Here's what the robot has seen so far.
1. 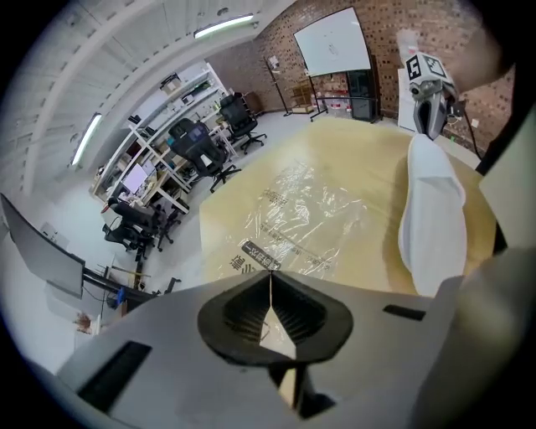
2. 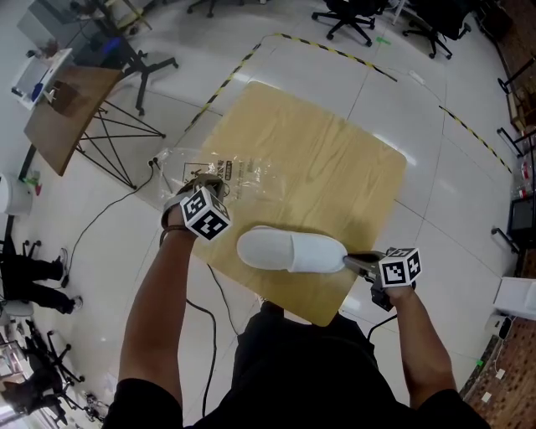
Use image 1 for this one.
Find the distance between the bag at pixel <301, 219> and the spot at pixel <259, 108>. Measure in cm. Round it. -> 581 centimetres
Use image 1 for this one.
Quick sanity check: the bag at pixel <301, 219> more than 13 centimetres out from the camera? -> yes
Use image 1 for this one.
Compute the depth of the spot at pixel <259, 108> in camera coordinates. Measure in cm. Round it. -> 424 centimetres
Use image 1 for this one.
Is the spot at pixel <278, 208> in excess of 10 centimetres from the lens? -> yes
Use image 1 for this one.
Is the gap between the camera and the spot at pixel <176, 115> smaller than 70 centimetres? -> no
